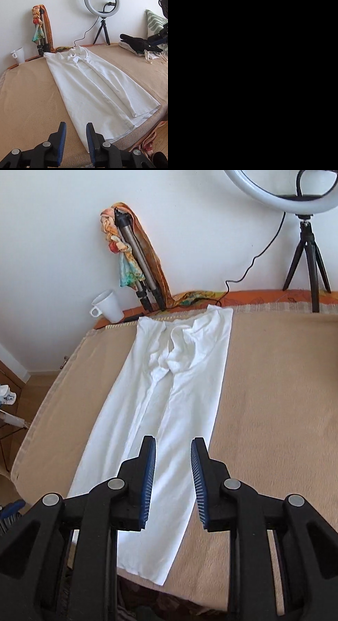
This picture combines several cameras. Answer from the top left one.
The straight-line distance between the white mug @ [18, 54] and the beige-covered table @ [26, 102] is 15.7 inches.
The straight-line distance between the coloured scarf @ [41, 32] and the white shirt @ [95, 89] is 18.5 inches.
The straight-line distance between point [28, 56] and point [68, 110] is 22.2 inches.
The straight-line distance between point [115, 137] and point [48, 87] is 9.5 inches.
The straight-line distance between point [15, 86] and point [101, 61] is 14.4 inches.
Between the white shirt @ [95, 89] and point [28, 56], the more distant from the lens is point [28, 56].
The distance from the camera to the beige-covered table @ [26, 102] comes out to 10.2 inches.
